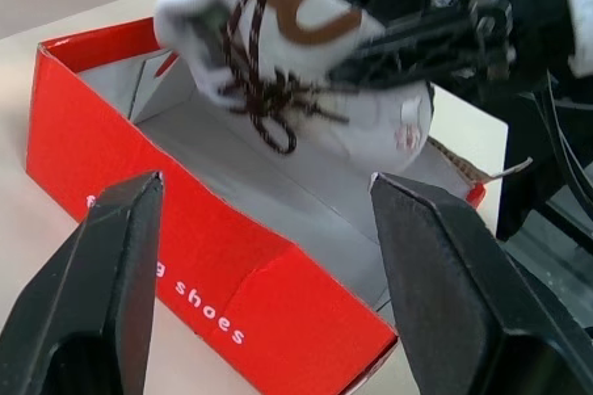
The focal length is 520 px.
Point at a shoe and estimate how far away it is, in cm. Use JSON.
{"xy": [259, 32], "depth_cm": 26.0}
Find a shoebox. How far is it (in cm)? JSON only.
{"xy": [270, 268], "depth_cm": 19.4}
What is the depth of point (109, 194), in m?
0.08
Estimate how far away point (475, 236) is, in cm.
7.2
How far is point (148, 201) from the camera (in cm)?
8.6
